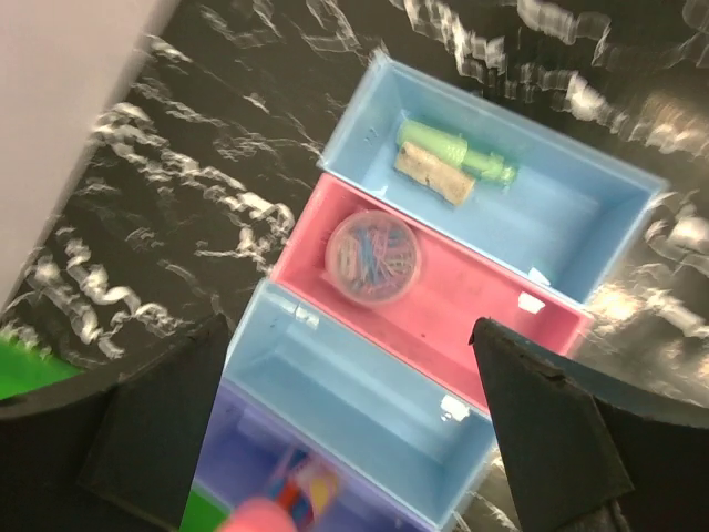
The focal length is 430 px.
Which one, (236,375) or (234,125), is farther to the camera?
(234,125)

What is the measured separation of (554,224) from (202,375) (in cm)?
25.1

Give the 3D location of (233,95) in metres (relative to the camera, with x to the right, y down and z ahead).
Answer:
(-0.103, -0.146, 0.360)

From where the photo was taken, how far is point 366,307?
31.6cm

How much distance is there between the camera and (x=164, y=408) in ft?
0.328

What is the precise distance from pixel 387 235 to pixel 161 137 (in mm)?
237

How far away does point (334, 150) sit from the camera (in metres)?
0.253

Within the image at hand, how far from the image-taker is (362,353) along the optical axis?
1.071ft

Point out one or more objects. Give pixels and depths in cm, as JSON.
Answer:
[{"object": "light blue bin", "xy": [332, 389], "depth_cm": 33.4}, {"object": "green highlighter", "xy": [456, 152], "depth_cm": 29.2}, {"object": "pink bin", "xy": [449, 299], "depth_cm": 30.9}]

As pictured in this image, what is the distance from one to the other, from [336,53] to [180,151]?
15.8 centimetres

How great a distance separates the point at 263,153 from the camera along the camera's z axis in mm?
353

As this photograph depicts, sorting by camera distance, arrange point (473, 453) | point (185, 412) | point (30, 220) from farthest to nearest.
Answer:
point (30, 220) > point (473, 453) > point (185, 412)

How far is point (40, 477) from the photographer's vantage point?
0.061 metres

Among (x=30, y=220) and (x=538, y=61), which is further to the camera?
(x=30, y=220)

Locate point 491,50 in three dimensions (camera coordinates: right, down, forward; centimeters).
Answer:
(9.6, -15.6, 30.4)

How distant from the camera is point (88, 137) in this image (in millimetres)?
399

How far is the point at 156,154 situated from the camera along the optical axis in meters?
0.381

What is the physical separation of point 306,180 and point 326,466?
21.2cm
